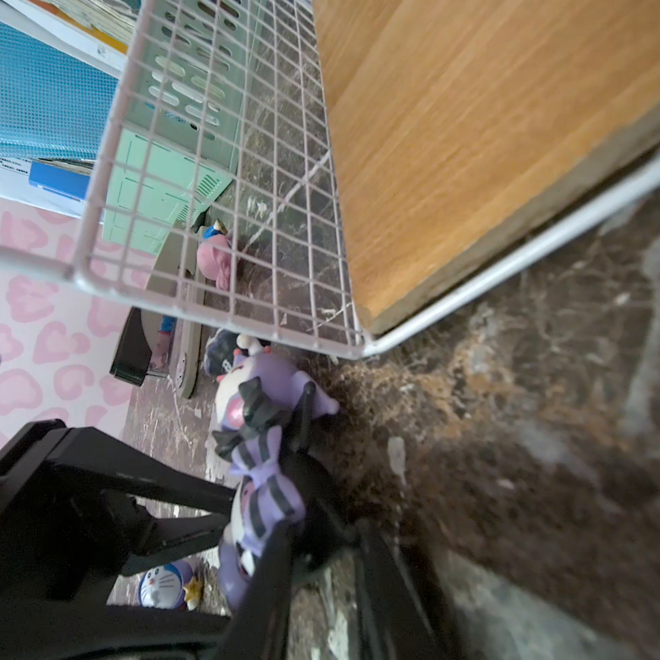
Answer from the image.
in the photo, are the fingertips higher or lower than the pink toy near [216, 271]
The fingertips are lower in the photo.

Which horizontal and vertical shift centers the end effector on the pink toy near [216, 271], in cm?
7.1 cm to the left and 1.2 cm up.

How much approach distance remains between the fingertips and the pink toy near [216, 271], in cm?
Still 17.2 cm.

